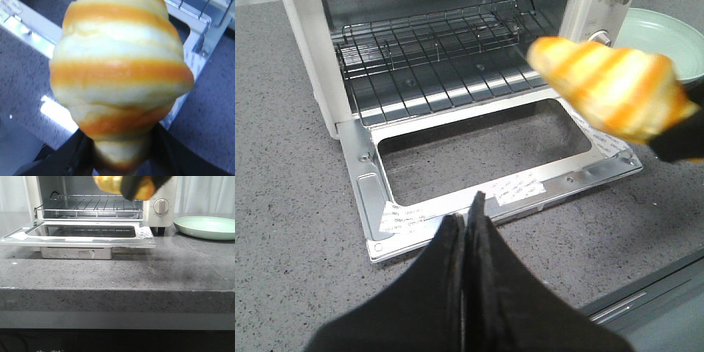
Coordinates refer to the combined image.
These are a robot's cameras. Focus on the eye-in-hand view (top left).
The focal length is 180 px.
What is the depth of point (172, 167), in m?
0.066
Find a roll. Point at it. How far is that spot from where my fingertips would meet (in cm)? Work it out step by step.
Where the fingertips would meet: pixel (121, 133), depth ≈ 11.7 cm
Roll: pixel (121, 80), depth ≈ 7.9 cm
Ahead = object depth − fingertip depth = 7.9 − 11.7 = -3.8 cm
Right of the fingertips ≈ -0.1 cm
Down from the fingertips ≈ -3.3 cm
Distance = √(ahead² + right² + down²) = √((-3.8)² + (-0.1)² + (-3.3)²) = 5.0 cm
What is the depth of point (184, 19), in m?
0.227
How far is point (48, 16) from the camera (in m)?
0.272
